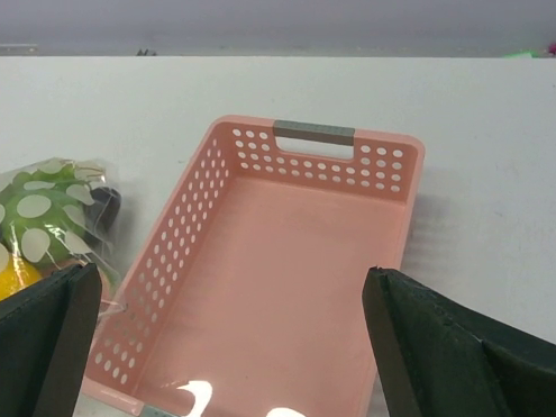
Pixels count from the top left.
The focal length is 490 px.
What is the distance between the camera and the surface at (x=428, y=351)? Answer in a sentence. It's about 10 cm away.
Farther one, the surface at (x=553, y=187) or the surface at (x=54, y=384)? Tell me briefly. Probably the surface at (x=553, y=187).
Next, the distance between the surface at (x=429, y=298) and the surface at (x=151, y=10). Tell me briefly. Just about 72 cm.
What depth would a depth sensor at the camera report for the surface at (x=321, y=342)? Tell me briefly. About 42 cm from the camera.
